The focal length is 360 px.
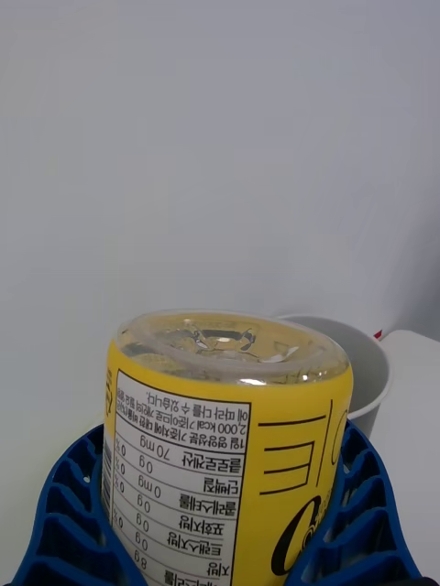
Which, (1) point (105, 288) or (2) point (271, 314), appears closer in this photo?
(1) point (105, 288)

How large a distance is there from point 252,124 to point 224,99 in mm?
49

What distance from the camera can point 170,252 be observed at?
421 millimetres

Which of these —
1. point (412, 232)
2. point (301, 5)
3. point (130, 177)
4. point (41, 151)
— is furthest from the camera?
point (412, 232)

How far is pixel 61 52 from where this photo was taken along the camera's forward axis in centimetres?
30.4

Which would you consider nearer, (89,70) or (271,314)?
(89,70)

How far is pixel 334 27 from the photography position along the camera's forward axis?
1.502 ft

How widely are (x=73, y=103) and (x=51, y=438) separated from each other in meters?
0.34

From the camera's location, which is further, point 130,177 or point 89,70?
point 130,177

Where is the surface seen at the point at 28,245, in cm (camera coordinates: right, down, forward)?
(-17.2, -4.5, 32.4)

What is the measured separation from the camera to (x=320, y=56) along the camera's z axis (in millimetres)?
461

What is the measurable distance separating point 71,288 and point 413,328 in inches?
36.20

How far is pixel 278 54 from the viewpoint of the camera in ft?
1.41

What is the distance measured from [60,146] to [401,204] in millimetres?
636

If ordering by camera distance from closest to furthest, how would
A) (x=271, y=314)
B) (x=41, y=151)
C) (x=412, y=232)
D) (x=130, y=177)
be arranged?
(x=41, y=151)
(x=130, y=177)
(x=271, y=314)
(x=412, y=232)

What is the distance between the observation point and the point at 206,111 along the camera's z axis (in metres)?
0.40

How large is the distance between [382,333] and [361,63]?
582mm

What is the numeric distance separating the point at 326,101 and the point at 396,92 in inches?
6.88

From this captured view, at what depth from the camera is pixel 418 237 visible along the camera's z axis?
0.81m

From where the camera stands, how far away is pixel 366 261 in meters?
0.70

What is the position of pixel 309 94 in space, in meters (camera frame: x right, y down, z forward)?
(0.120, -0.265, 0.472)

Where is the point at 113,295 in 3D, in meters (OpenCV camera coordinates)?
(-0.114, 0.000, 0.390)

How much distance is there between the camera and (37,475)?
40.0cm
